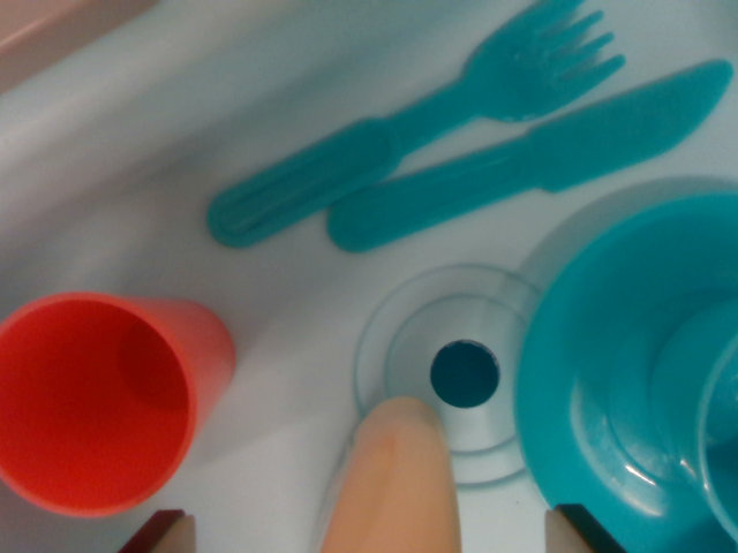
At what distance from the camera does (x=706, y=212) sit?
17.0 centimetres

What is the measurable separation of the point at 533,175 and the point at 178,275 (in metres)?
0.093

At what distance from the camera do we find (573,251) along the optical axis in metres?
0.180

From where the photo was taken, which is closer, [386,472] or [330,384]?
[386,472]

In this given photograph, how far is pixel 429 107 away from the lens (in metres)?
0.176

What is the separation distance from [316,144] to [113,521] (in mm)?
104

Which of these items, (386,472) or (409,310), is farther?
(409,310)

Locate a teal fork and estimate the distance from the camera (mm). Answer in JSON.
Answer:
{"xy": [405, 121], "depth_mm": 176}

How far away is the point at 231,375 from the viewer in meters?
0.179

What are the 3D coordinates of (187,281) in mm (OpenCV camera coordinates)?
(-48, -1, 179)

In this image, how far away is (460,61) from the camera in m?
0.175

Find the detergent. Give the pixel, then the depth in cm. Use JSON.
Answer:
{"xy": [392, 478], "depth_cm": 13.5}

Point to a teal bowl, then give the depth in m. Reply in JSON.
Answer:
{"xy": [611, 380], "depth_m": 0.171}

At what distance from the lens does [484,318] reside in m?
0.182

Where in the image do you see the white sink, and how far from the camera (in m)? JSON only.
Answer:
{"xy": [288, 346], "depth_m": 0.181}

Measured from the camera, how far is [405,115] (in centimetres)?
17.6

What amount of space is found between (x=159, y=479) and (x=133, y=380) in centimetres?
5.5

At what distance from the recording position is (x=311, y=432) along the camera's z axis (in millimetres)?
182

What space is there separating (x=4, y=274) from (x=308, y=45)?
0.291 ft

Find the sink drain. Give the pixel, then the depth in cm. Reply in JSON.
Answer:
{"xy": [464, 375], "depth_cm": 18.3}

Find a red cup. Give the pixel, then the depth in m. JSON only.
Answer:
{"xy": [98, 404], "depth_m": 0.164}

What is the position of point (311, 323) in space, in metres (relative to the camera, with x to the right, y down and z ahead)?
(-0.016, 0.010, 0.181)
